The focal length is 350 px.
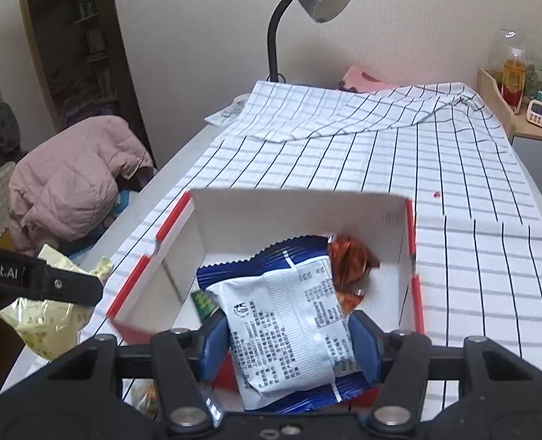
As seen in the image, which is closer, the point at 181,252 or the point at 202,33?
the point at 181,252

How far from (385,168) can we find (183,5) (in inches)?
36.53

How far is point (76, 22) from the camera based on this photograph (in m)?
2.490

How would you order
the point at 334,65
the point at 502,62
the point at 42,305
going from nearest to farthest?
the point at 42,305
the point at 502,62
the point at 334,65

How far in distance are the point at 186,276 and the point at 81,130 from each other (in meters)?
0.921

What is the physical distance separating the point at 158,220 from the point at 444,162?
0.566 meters

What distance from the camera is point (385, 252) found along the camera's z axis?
432 mm

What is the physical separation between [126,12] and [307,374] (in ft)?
4.614

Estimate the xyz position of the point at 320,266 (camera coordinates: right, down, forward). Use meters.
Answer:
(0.021, 0.020, 0.145)

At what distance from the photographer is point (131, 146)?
1153 millimetres

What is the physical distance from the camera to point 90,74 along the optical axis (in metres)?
3.061

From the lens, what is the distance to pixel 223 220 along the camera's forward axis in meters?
0.466

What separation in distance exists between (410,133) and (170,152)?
102.6 cm

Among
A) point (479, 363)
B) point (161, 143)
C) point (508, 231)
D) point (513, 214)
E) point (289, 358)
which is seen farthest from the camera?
point (161, 143)

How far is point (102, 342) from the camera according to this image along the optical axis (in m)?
0.085

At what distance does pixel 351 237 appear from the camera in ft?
1.412

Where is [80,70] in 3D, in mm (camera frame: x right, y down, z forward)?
(-2025, -1585, 3010)

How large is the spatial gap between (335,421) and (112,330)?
434 millimetres

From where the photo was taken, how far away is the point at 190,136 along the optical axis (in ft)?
4.457

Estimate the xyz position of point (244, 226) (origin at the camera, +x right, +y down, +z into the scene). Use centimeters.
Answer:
(-3.6, 0.9, 46.4)

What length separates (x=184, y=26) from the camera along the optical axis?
3.518ft

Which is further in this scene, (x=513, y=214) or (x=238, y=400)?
(x=513, y=214)

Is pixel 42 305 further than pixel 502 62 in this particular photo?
No
